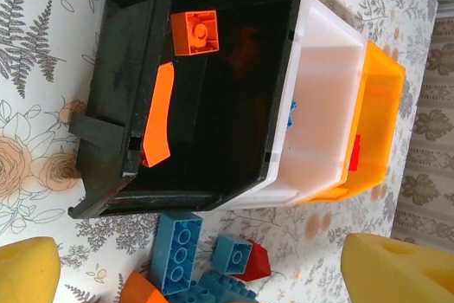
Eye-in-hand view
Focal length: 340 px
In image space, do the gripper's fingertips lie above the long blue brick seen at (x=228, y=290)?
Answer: yes
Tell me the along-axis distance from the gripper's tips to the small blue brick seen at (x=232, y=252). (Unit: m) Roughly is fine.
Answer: 0.17m
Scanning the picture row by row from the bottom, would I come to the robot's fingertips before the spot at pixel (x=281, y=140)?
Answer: yes
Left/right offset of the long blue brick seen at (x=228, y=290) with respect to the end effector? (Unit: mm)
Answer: right by 30mm
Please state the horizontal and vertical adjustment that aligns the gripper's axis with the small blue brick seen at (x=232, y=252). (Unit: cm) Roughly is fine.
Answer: right by 3cm, down by 18cm
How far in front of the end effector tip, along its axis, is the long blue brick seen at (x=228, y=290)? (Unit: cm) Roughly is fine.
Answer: 15cm
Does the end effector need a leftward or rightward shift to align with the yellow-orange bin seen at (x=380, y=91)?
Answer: right
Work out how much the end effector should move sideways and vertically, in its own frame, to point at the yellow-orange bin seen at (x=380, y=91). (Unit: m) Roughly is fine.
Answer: right by 0.22m, down by 0.07m
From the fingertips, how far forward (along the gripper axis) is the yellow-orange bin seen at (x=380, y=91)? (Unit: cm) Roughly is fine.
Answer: 32cm
